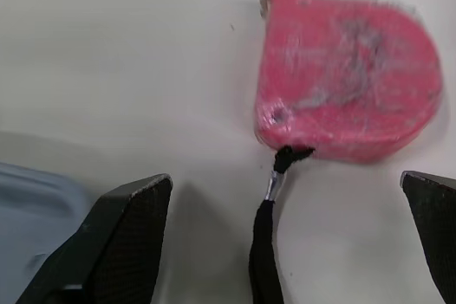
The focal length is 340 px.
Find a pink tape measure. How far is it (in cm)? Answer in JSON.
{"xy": [348, 78], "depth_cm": 10.5}
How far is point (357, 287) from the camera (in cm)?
9.4
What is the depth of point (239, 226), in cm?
10.2
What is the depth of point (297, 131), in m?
0.10
